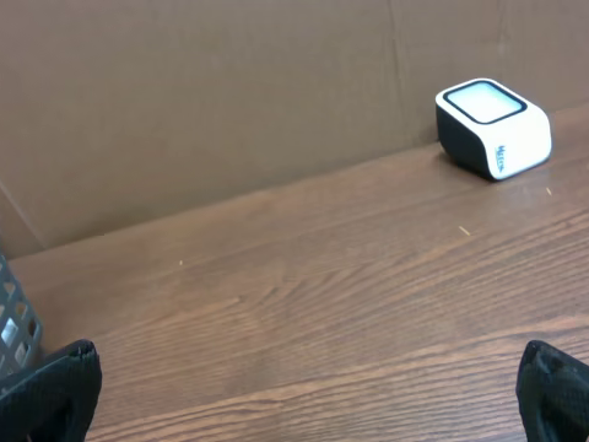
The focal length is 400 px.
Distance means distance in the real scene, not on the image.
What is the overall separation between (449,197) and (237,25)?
0.36 metres

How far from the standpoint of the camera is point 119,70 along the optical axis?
559mm

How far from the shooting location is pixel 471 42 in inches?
21.69

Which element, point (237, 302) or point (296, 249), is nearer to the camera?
point (237, 302)

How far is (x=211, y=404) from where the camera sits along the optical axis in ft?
1.00

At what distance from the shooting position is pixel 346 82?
1.879ft

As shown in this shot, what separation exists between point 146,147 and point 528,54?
1.896 ft

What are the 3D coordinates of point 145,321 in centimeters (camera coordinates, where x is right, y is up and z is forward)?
(-15.7, -10.6, 42.2)

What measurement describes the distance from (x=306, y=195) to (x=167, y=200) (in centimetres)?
23.8

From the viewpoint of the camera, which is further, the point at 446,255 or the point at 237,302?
the point at 237,302

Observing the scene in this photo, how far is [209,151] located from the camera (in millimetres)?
618

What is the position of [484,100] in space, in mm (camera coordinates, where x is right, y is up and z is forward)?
(233, 148, 483)

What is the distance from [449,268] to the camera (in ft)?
1.19

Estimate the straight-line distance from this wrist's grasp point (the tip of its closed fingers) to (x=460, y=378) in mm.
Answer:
215

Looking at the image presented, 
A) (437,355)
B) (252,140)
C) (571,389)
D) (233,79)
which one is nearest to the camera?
(571,389)

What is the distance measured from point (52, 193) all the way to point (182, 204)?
206mm

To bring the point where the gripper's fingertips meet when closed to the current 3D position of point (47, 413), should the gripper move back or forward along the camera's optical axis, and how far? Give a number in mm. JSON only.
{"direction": "back", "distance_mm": 23}

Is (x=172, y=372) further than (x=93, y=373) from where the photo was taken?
Yes

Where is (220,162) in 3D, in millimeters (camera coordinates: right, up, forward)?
(-116, 91, 627)

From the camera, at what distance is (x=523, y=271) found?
1.087 ft

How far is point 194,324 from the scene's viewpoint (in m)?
0.39

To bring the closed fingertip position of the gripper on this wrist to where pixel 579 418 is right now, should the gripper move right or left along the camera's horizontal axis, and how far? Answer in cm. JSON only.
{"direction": "right", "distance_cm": 4.2}

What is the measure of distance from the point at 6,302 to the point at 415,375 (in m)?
0.35

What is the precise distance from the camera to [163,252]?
1.783 feet

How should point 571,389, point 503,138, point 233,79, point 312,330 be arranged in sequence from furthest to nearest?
point 233,79, point 503,138, point 312,330, point 571,389

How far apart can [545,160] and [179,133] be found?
49.7cm

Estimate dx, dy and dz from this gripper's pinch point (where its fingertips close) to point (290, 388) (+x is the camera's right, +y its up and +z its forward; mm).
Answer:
(-4, -92, 202)
